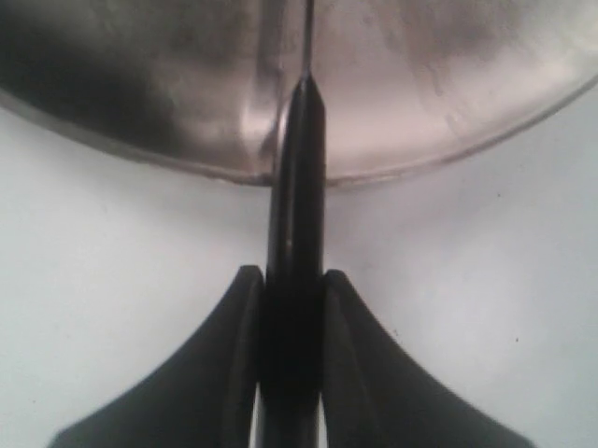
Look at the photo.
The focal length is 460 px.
Question: Distance from camera: which is greater, point (x=18, y=345) or point (x=571, y=371)?
Answer: point (x=571, y=371)

Question: Between point (x=64, y=242) and point (x=272, y=430), which is further from where the shot was taken?
Answer: point (x=64, y=242)

Question: Depth to point (x=103, y=146), please. Measure in cm. Digits only.
Answer: 12.1

Question: distance camera point (x=483, y=362)
Measure in cm. Digits only.
Answer: 17.6

Question: Give the depth of point (x=88, y=201) relative to the camera. Measure in cm. Digits only.
Answer: 12.6

